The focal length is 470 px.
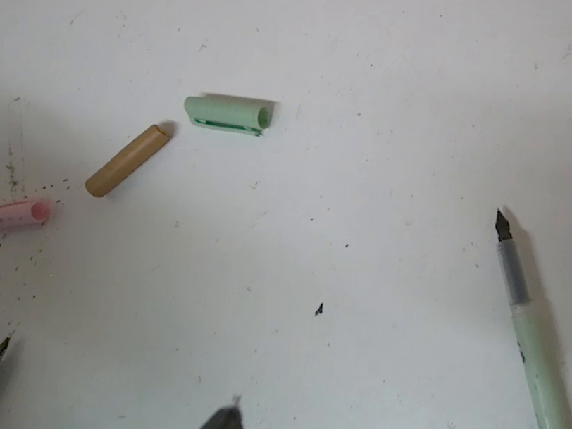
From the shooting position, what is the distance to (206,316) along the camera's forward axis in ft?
0.913

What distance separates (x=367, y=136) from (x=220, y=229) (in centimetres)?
9.8

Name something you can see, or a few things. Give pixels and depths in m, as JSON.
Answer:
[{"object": "pale green pen", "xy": [537, 363], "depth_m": 0.178}, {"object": "green cap", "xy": [231, 115], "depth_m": 0.291}]

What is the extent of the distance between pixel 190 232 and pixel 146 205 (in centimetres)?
4.1

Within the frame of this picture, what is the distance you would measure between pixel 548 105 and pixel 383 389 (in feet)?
0.485

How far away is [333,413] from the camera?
9.00 inches

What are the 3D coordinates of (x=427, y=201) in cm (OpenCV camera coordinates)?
(7.1, -0.6, 22.6)

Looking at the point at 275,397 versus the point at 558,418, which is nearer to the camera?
the point at 558,418

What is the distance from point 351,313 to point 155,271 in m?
0.126

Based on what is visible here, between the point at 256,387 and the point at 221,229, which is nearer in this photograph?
the point at 256,387

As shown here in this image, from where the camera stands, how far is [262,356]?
25.5 cm

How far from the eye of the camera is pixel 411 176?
0.765 feet

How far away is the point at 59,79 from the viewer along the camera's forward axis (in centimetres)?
39.7

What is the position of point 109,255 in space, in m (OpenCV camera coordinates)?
(-0.100, 0.021, 0.326)

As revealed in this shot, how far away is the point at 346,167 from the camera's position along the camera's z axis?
0.834 ft

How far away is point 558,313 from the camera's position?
184 millimetres

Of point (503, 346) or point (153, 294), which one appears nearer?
point (503, 346)

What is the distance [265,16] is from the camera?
12.22 inches
